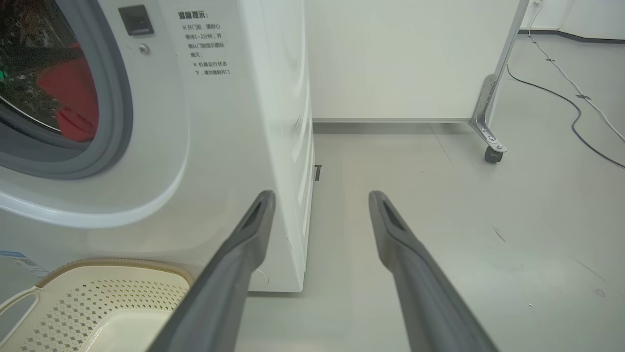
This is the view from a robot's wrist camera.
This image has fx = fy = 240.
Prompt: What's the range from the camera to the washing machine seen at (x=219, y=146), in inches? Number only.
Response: 8.7

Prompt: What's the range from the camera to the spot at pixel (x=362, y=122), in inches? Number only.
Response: 35.9

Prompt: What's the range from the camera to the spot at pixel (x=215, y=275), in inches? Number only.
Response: 2.5

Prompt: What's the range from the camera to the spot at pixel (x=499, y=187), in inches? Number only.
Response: 24.7

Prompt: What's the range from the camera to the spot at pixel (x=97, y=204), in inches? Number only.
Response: 12.1

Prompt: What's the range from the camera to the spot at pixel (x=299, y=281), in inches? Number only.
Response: 15.3

